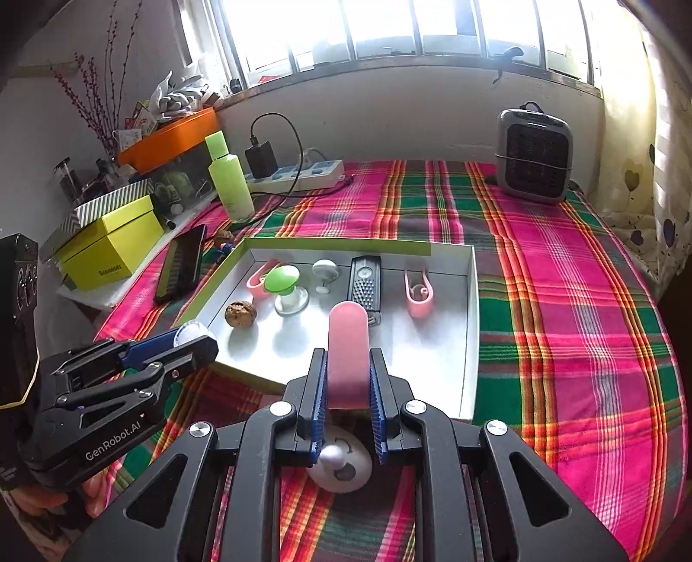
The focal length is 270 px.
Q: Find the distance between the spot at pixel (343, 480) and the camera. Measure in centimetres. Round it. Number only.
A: 12
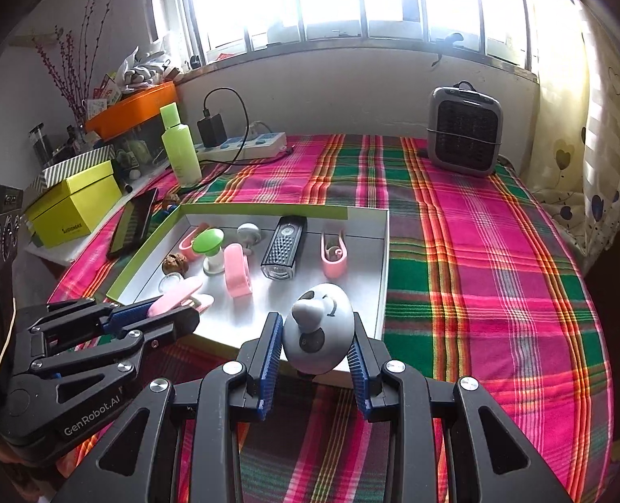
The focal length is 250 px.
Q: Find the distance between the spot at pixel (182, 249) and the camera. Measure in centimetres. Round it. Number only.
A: 24
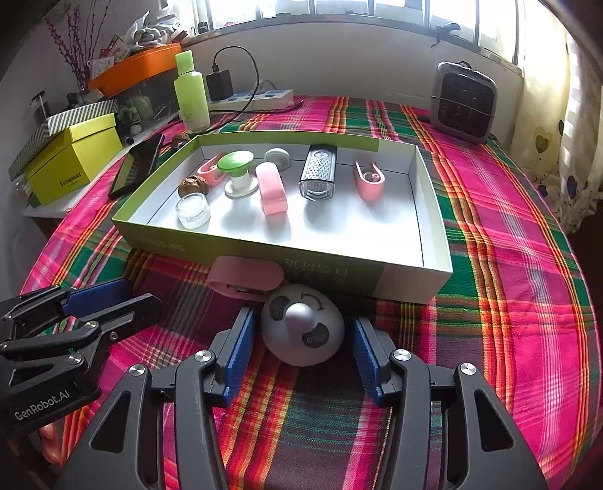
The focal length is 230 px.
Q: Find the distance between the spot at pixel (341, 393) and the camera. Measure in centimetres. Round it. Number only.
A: 10
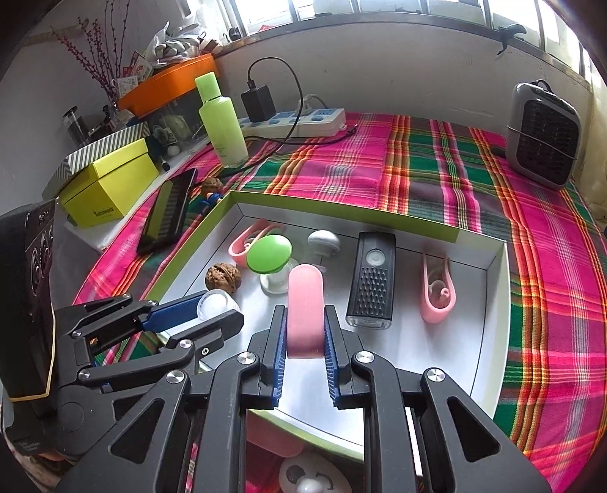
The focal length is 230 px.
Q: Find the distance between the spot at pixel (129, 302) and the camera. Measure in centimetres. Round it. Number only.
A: 14
